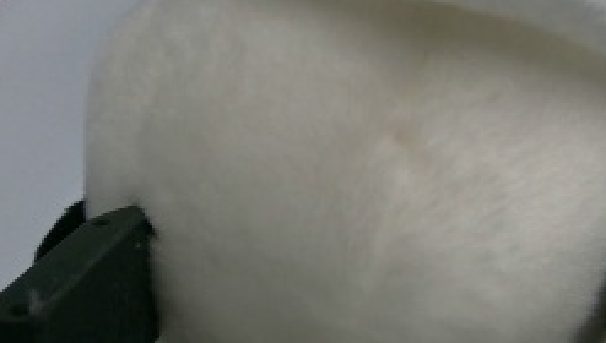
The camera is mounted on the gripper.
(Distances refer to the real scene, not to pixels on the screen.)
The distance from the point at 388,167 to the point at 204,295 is 37 millimeters.
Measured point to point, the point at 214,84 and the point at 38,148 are 155 millimeters apart.
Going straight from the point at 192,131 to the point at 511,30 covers 52 millimeters.
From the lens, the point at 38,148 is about 212 millimeters away.
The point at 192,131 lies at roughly 85 millimeters from the camera.
